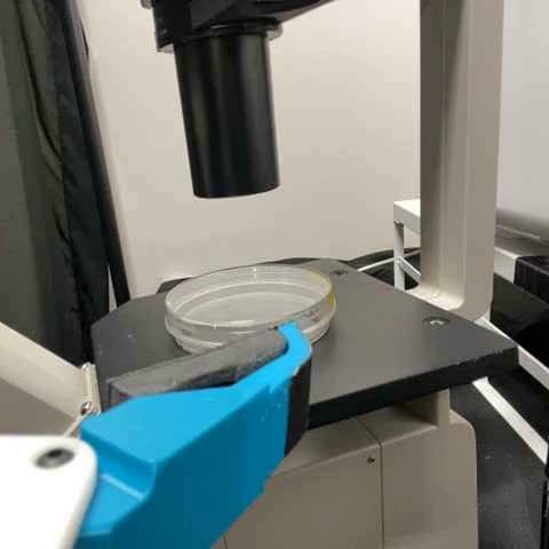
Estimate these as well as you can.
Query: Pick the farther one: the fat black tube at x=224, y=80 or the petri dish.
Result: The petri dish
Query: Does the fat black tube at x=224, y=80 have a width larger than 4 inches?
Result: No
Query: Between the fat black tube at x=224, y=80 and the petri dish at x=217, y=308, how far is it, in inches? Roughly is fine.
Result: 4 inches
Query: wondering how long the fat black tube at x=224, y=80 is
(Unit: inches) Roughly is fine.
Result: 3 inches
